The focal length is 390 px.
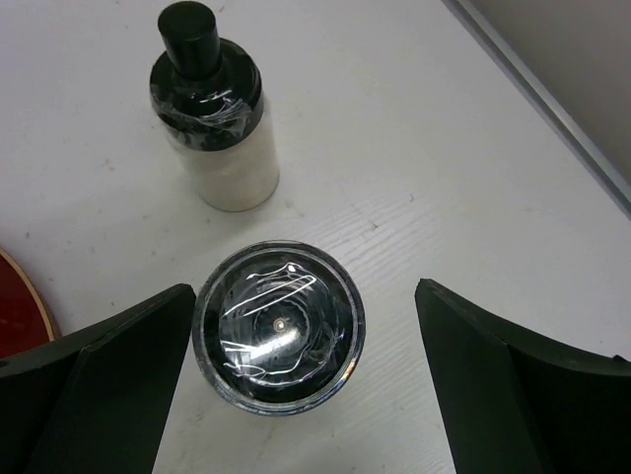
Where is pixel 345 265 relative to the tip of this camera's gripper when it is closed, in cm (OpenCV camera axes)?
(2.5, -0.1, 13.3)

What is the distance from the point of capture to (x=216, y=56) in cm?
17.7

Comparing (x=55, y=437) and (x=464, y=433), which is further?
(x=464, y=433)

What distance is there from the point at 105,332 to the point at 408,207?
9.50 inches

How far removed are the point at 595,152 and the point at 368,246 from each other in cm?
21.4

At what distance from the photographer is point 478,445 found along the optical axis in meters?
0.094

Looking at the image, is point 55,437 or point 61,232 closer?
point 55,437

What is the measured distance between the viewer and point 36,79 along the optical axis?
0.323 meters

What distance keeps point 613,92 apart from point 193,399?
39.9cm

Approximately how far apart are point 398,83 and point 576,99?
0.534 feet

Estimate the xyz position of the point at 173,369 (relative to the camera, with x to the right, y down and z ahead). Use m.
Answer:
(-0.047, 0.042, 0.127)

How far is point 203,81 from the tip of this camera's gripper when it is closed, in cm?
11.2

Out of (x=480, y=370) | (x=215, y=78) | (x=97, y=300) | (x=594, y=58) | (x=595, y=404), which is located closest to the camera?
(x=595, y=404)

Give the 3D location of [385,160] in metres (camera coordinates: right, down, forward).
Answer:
(0.054, -0.064, 0.309)

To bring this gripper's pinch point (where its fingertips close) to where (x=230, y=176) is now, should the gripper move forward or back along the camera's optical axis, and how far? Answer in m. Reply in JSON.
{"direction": "forward", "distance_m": 0.089}

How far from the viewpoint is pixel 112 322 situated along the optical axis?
4.03 inches

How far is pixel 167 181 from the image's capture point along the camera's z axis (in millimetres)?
298

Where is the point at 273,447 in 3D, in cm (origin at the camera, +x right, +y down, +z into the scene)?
(-2.8, 13.1, 24.3)

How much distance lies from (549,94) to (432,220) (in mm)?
171

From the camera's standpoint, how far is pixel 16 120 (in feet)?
1.017

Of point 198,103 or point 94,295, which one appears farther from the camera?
point 94,295

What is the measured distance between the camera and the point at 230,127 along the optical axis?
0.197 metres

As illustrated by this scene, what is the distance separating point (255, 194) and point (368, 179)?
9.0 centimetres

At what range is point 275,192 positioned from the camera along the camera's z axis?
298 mm

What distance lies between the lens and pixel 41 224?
0.284m

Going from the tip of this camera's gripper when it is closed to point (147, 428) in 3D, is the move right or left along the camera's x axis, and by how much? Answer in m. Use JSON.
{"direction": "left", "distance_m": 0.043}

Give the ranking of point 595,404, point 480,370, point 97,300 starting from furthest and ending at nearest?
point 97,300 → point 480,370 → point 595,404
